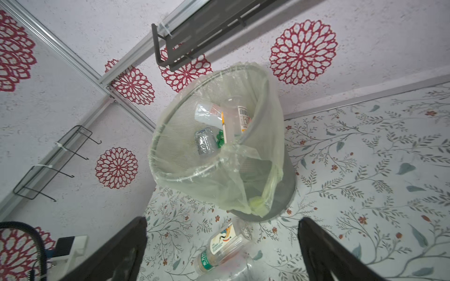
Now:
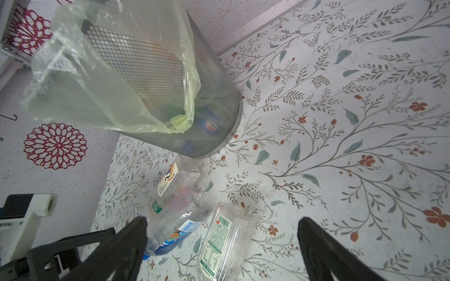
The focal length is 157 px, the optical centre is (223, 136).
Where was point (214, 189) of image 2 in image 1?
[264, 261]
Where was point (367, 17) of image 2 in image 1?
[431, 139]
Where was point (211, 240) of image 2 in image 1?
out of view
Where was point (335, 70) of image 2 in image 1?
[397, 180]
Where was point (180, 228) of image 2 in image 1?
out of view
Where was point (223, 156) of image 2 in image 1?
[275, 228]
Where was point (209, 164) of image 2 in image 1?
[259, 231]
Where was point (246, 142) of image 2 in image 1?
hidden
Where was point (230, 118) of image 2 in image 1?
[287, 195]
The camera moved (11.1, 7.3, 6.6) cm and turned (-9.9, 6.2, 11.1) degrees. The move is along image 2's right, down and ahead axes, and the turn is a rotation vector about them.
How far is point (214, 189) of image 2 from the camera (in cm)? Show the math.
Same point in image 1: (264, 261)
Lens distortion: small, but non-square pixels can throw off triangulation
Estimated depth ≈ 33.4 cm
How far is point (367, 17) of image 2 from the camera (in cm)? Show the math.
Same point in image 1: (431, 139)
Lens distortion: small, but non-square pixels can throw off triangulation
Estimated depth ≈ 28.7 cm
